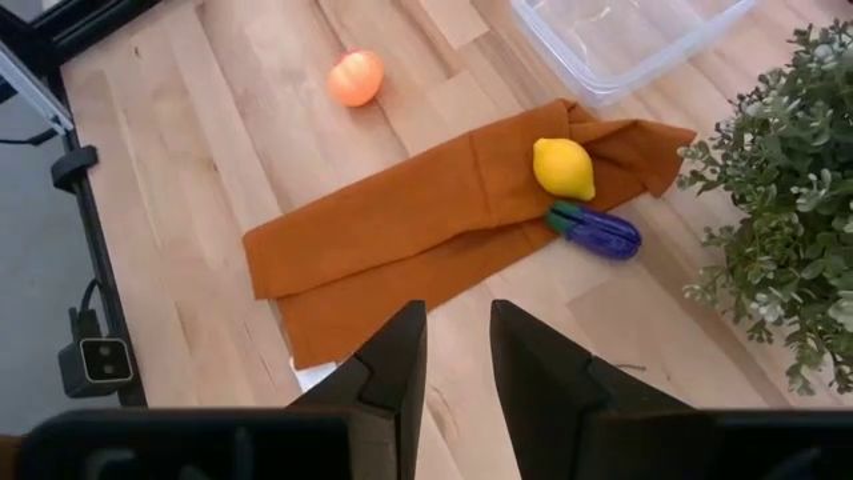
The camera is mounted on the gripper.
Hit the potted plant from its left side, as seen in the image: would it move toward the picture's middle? No
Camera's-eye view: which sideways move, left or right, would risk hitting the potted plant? Right
